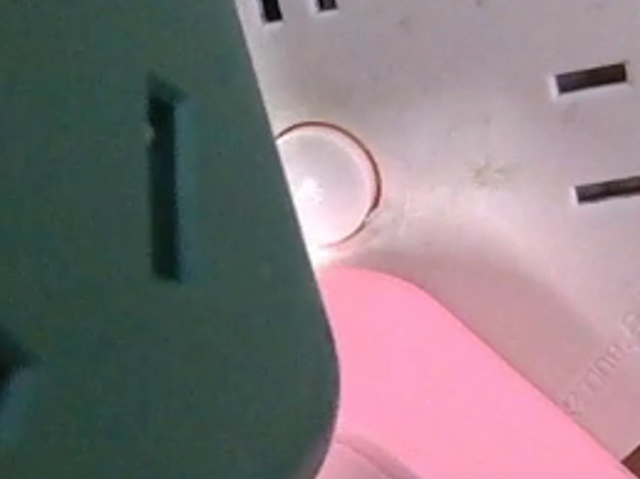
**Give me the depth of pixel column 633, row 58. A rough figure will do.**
10 centimetres

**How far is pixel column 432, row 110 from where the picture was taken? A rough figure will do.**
11 centimetres

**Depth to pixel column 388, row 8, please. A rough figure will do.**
10 centimetres

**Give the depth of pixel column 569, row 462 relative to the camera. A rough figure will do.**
10 centimetres

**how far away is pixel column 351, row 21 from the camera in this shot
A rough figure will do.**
11 centimetres

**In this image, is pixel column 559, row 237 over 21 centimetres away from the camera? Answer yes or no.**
no

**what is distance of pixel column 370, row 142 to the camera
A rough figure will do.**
11 centimetres

